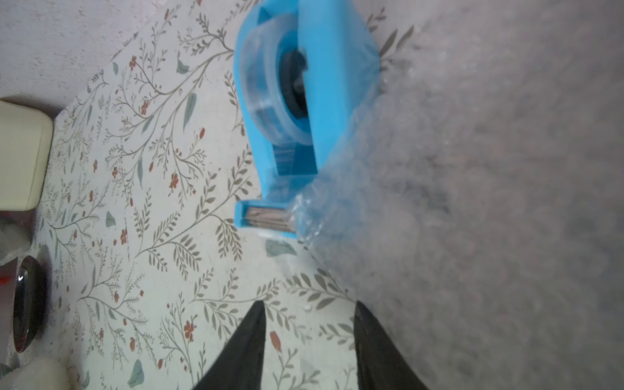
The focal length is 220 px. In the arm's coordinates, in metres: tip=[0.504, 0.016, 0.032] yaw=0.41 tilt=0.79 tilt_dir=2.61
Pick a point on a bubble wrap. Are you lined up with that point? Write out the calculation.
Bubble wrap: at (460, 210)
Where the gripper would land if lowered vertically: (327, 304)
Offset right in the image ≈ 0.059 m
Offset up in the image ≈ 0.042 m
Image right, in the arm's axes = (cos(yaw), sin(yaw)) = (cos(0.41), sin(0.41)) = (0.917, 0.399)
Image up, in the arm's axes = (-sin(yaw), cos(yaw)) = (-0.399, 0.917)
Move = offset right × image right + offset up × image up = 0.059 × (0.917, 0.399) + 0.042 × (-0.399, 0.917) = (0.037, 0.062) m
Goal = tip + move = (0.504, 0.016) + (0.037, 0.062) = (0.541, 0.078) m
Length of the move = √(0.037² + 0.062²) = 0.072 m
Lined up (within 0.02 m)? 0.072 ≥ 0.02, so no
